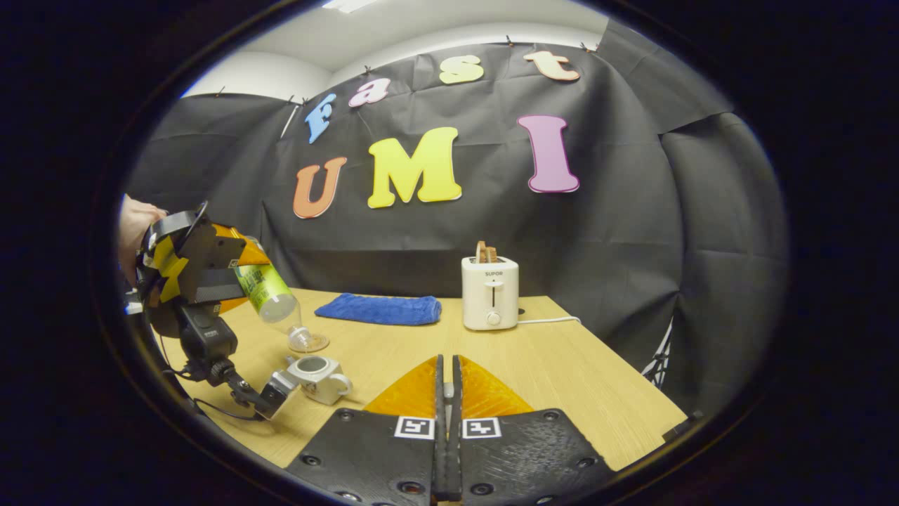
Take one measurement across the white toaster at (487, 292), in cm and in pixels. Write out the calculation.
Real size ≈ 12.1 cm
Edge pixels: (462, 293), (517, 292)
Size in the image = √((517 − 462)² + (293 − 292)²) = 55 px
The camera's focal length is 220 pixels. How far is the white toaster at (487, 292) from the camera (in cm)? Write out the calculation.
Depth = focal length × real size ÷ size in the image = 220 × 12.1 ÷ 55 = 48.4 cm
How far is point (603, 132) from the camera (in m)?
0.494
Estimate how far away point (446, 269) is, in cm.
71.6
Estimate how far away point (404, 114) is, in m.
0.723
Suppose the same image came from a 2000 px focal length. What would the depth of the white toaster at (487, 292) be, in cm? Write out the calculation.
Depth = focal length × real size ÷ size in the image = 2000 × 12.1 ÷ 55 = 440.0 cm
